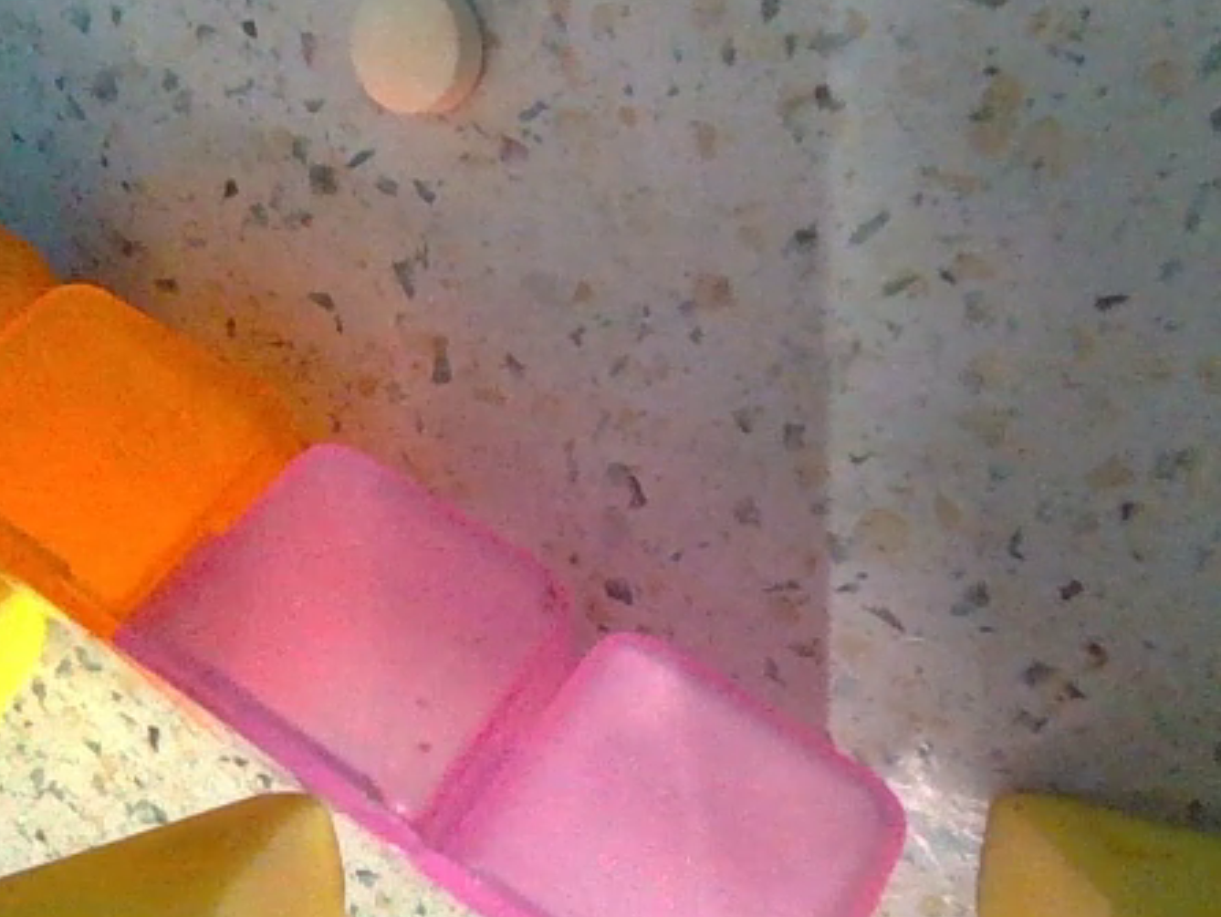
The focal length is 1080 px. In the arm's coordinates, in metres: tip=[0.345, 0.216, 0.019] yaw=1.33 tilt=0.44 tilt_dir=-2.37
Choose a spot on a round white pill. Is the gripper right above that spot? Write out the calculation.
Round white pill: pixel (417, 34)
Where the gripper would land: (660, 846)
Offset right in the picture ≈ -0.023 m
Offset up in the picture ≈ 0.068 m
Picture right, in the arm's axes = (cos(yaw), sin(yaw)) = (cos(1.33), sin(1.33)) = (0.238, 0.971)
Picture up, in the arm's axes = (-sin(yaw), cos(yaw)) = (-0.971, 0.238)
Move = offset right * picture right + offset up * picture up = -0.023 * (0.238, 0.971) + 0.068 * (-0.971, 0.238) = (-0.072, -0.006) m
New position = tip + move = (0.345, 0.216) + (-0.072, -0.006) = (0.273, 0.210) m
Length of the move = sqrt((-0.072)^2 + (-0.006)^2) = 0.072 m
Lined up (within 0.02 m)? 0.072 >= 0.02, so no
